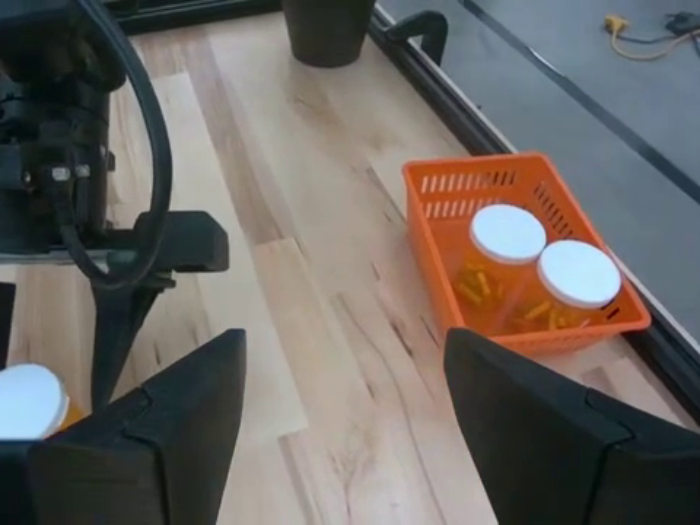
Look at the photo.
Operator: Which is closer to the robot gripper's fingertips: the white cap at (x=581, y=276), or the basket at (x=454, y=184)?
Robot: the white cap
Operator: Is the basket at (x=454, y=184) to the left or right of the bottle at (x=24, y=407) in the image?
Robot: right
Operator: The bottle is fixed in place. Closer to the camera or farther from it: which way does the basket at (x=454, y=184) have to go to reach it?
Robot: closer
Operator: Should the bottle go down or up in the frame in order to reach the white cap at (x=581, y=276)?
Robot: up
